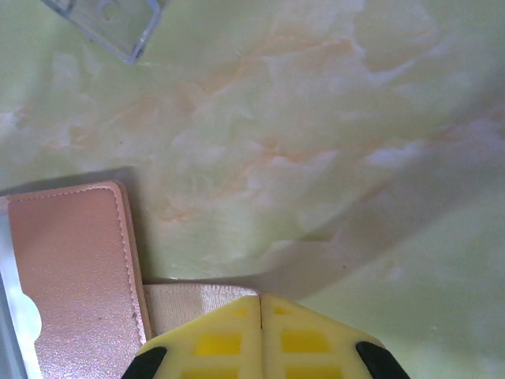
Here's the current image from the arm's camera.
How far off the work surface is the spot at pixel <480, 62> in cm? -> 0.0cm
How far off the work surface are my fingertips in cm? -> 1.5cm
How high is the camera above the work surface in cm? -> 10.0cm
